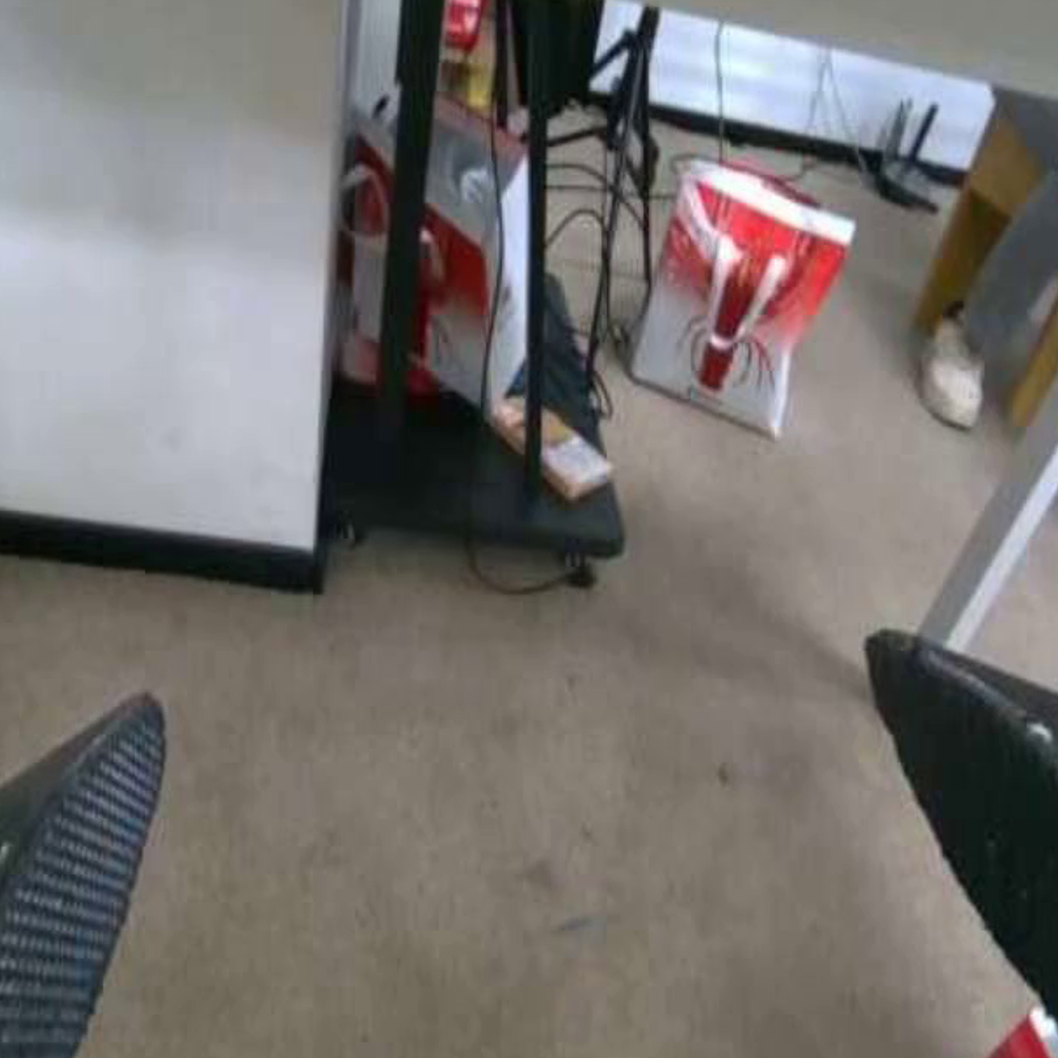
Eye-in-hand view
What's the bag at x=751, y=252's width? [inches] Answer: About 10.5 in.
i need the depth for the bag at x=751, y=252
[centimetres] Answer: About 142.9 cm.
